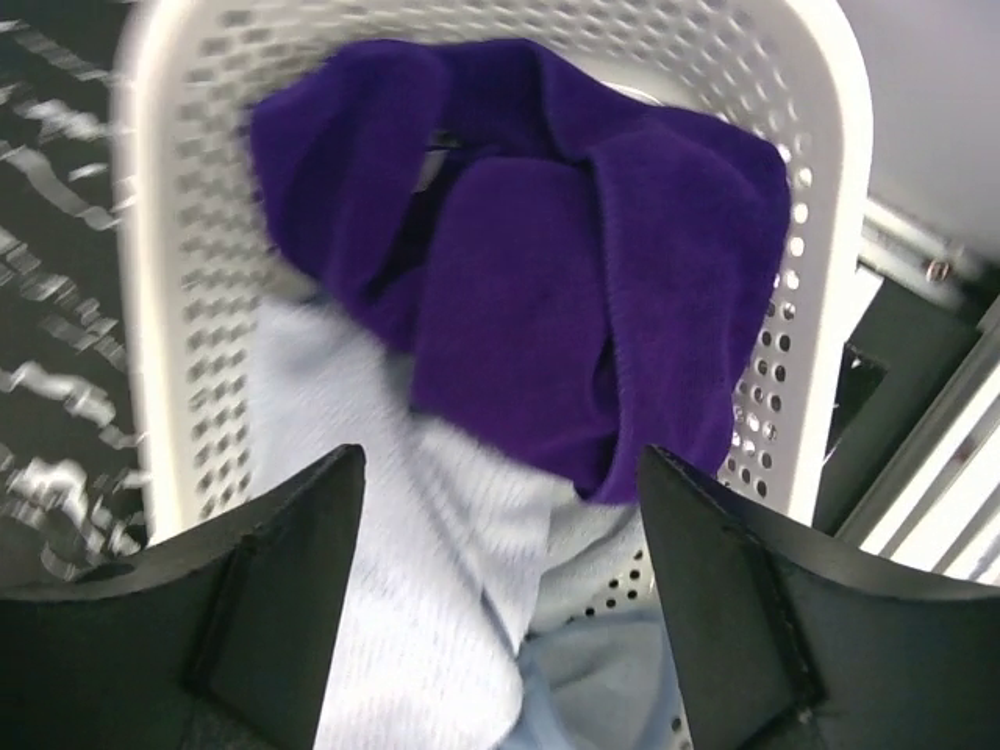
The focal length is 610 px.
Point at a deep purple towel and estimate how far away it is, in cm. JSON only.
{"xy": [574, 282], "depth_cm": 21.6}
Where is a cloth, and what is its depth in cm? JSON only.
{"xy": [602, 691], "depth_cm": 28.5}
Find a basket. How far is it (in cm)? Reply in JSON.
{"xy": [775, 66], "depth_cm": 21.5}
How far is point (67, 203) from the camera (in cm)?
29.1
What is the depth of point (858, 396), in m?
0.305
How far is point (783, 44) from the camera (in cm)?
20.6
